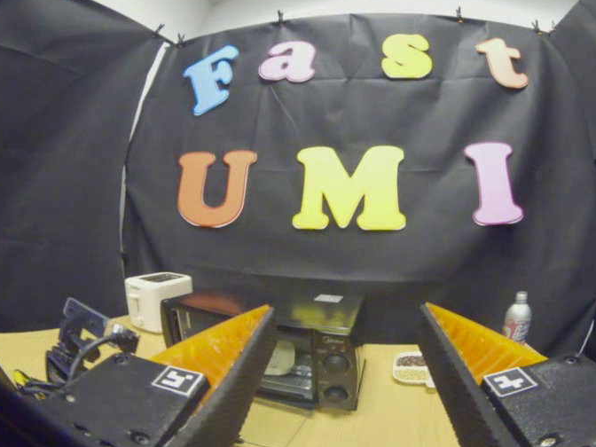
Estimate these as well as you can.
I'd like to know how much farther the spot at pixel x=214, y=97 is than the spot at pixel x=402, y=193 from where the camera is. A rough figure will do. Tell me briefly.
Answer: The spot at pixel x=214, y=97 sits 204 millimeters further back.
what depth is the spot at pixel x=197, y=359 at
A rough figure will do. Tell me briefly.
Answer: Around 97 millimeters.
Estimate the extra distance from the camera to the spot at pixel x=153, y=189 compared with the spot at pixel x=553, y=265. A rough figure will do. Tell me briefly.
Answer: The spot at pixel x=153, y=189 is farther by 444 millimeters.
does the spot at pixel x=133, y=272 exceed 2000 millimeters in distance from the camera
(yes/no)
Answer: No
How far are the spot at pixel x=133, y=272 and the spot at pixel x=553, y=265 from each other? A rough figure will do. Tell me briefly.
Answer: Roughly 1597 millimeters.
